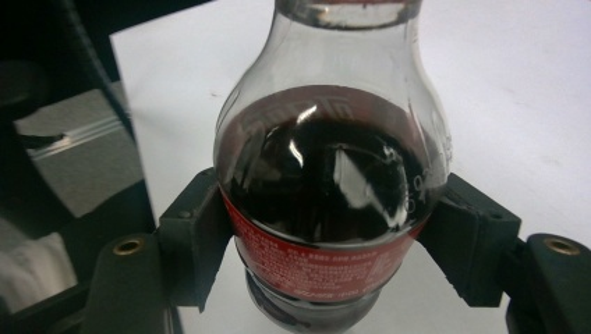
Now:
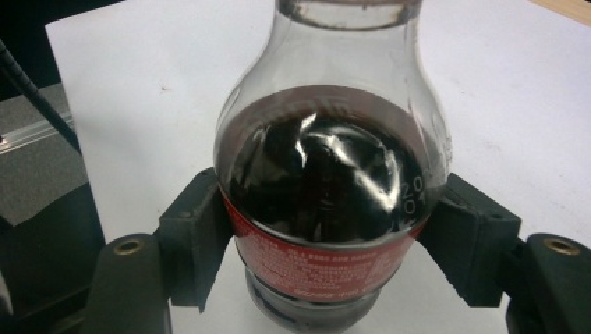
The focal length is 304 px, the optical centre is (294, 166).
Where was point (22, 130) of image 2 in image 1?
[82, 128]
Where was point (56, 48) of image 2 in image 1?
[120, 55]
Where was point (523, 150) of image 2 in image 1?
[586, 167]
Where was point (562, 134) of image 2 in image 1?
out of view
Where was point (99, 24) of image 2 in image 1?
[158, 33]
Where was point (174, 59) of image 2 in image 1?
[224, 66]
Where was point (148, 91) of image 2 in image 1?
[200, 96]
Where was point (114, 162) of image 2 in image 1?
[169, 161]
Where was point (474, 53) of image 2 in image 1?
[531, 62]
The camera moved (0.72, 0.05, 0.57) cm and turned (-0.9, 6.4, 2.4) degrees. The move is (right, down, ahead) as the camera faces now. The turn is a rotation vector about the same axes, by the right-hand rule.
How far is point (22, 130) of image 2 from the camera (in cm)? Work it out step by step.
In image 1: (82, 128)
Lens distortion: small
Corrected for the turn = (82, 128) rotated by (0.9, -6.4, -2.4) degrees = (25, 130)
Parallax in x = 25 - 22 = 3 px, too small to triangulate
Depth ≈ 122.7 cm
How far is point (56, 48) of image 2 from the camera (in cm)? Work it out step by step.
In image 1: (120, 55)
Lens distortion: small
Corrected for the turn = (120, 55) rotated by (0.9, -6.4, -2.4) degrees = (65, 50)
Parallax in x = 65 - 56 = 9 px, too small to triangulate
Depth ≈ 33.8 cm
